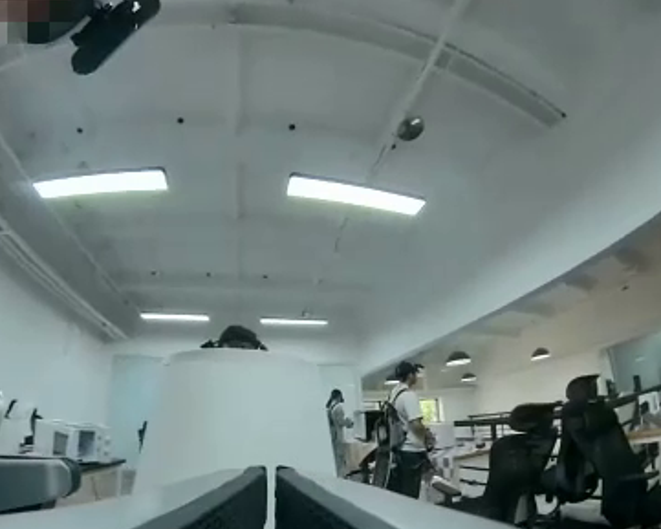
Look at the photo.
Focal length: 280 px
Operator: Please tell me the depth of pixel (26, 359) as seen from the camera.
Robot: 2.029 metres.
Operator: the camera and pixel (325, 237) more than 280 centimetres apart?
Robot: Yes
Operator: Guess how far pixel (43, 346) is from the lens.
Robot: Estimated at 2.369 metres.
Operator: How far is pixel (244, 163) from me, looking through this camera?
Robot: About 2.740 metres from the camera.
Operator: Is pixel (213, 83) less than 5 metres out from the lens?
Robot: Yes
